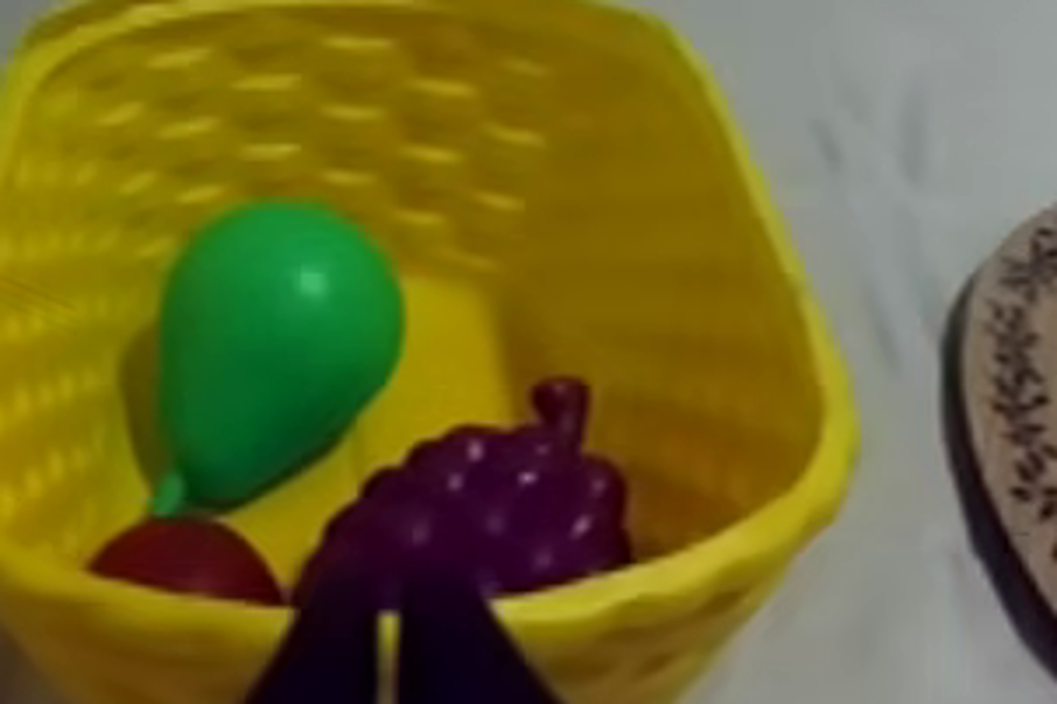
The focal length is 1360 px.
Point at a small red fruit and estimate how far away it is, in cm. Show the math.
Position in the image: (180, 555)
Endpoints: (105, 543), (268, 567)
Size in pixels = sqrt((268 - 105)^2 + (567 - 543)^2) = 165 px
True size ≈ 3.7 cm
Depth = focal length * true size / size in pixels = 1360 * 3.7 / 165 = 30.5 cm
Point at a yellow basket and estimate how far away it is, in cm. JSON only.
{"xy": [474, 106], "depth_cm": 40.1}
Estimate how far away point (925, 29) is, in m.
0.610
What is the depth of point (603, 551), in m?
0.303
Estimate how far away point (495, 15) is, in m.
0.384
